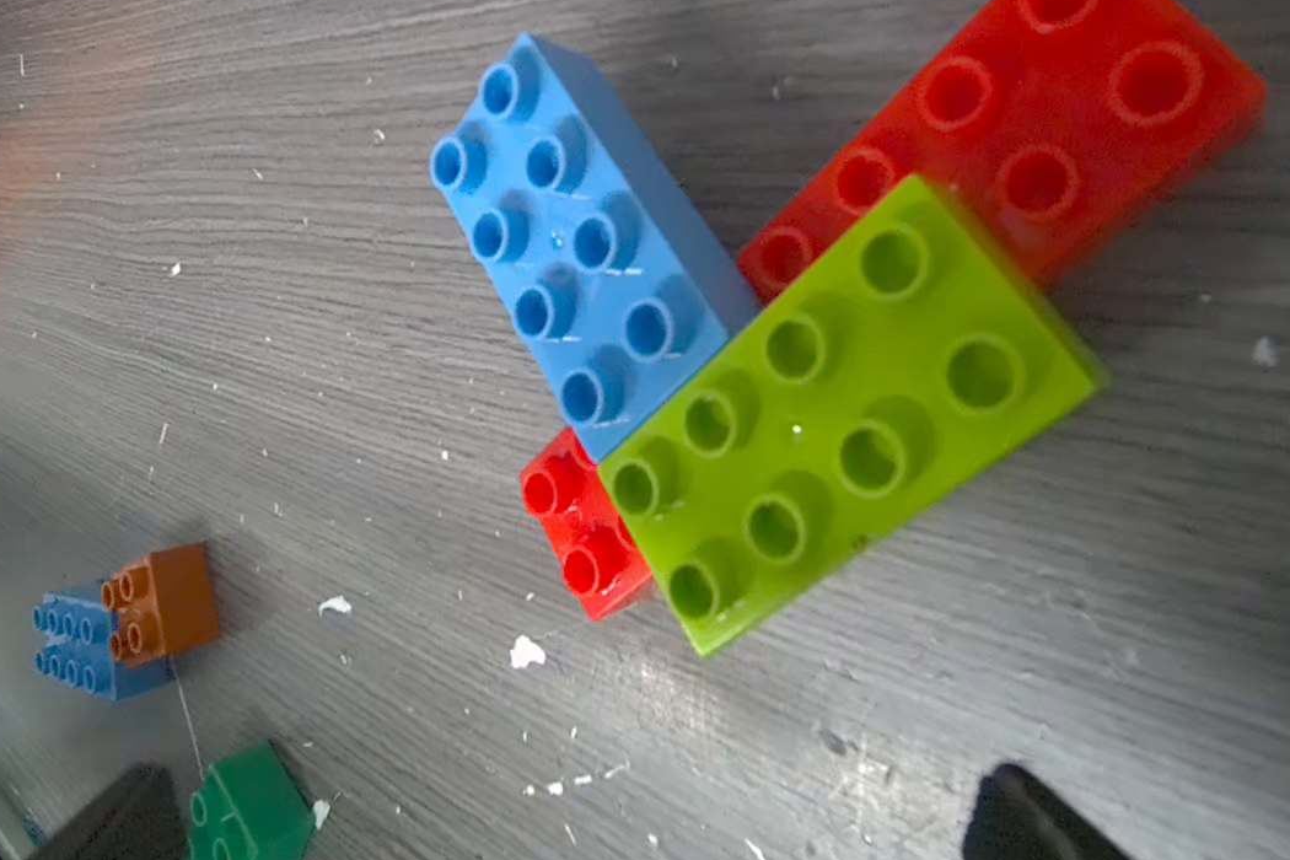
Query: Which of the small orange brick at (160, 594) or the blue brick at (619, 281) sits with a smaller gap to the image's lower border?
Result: The small orange brick
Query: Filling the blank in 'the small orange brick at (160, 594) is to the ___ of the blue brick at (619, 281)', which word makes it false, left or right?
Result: Right
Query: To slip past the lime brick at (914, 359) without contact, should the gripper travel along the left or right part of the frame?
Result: Left
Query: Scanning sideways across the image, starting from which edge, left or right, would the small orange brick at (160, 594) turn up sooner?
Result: Left
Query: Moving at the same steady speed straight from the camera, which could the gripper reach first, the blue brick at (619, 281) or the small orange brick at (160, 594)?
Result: The blue brick
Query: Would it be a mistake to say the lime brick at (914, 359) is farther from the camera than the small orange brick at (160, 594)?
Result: Yes
